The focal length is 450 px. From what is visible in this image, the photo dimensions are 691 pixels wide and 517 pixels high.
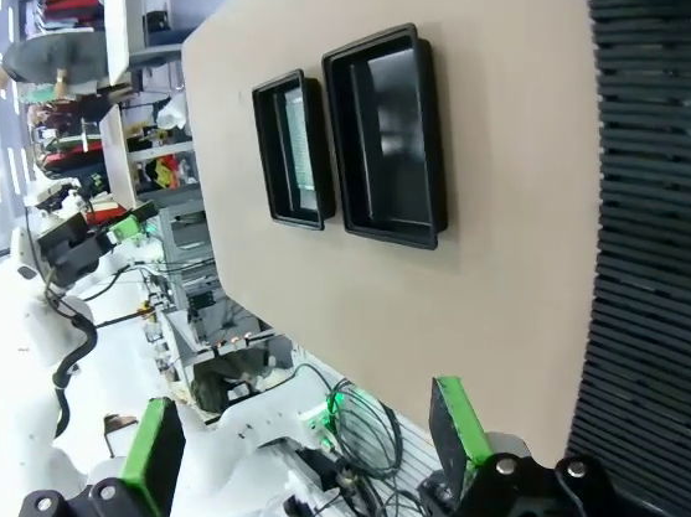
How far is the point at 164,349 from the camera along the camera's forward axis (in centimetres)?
243.9

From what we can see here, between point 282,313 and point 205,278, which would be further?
point 205,278

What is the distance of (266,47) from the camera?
1.886 feet

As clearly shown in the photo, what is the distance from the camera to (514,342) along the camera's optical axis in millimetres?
358

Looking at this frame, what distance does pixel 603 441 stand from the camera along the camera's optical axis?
271mm

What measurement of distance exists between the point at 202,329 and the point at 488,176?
2.883 m

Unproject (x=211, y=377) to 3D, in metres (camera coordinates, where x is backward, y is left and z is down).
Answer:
(-2.936, 0.925, 0.821)

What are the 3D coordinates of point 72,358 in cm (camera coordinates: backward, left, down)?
(-61.7, 43.9, 15.8)

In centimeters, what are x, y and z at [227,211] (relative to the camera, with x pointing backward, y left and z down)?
(-86.2, 23.2, -9.4)

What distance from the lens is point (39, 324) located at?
545 mm

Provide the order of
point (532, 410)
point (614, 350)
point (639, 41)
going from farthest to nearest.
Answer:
point (532, 410) > point (614, 350) > point (639, 41)

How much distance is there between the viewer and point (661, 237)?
217 mm

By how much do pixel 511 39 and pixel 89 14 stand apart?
5047mm

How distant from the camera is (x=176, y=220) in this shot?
8.019 ft

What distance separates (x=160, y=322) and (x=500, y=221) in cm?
249.5

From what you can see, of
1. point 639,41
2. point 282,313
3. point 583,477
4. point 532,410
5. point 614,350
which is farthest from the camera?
point 282,313

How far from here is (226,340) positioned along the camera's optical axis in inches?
120.63

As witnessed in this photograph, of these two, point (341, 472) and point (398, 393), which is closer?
point (398, 393)

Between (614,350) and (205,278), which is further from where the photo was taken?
(205,278)

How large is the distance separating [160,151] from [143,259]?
26.51 inches

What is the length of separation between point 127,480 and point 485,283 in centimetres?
33.4

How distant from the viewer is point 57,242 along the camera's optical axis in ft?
1.781

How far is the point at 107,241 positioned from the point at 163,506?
54.0 centimetres
